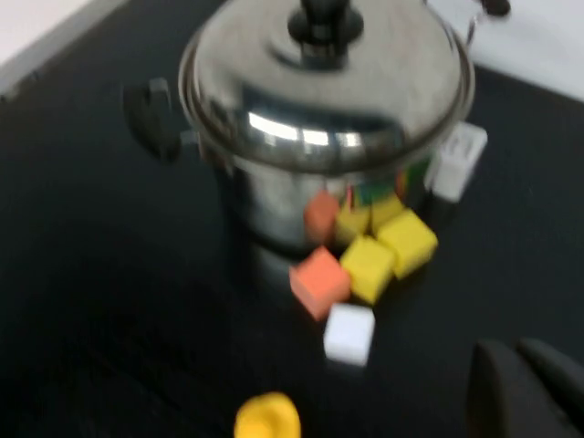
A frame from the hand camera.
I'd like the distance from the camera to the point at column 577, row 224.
49.1 cm.

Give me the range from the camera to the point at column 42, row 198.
47.6 cm.

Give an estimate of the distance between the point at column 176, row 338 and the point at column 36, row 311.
11.0 cm.

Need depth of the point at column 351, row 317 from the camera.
41.7 cm.

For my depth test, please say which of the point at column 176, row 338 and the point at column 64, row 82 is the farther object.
The point at column 64, row 82.

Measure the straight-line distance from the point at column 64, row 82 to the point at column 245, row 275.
27.5 cm.

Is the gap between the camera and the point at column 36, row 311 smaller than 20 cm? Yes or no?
No.

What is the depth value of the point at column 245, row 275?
44.8 cm.

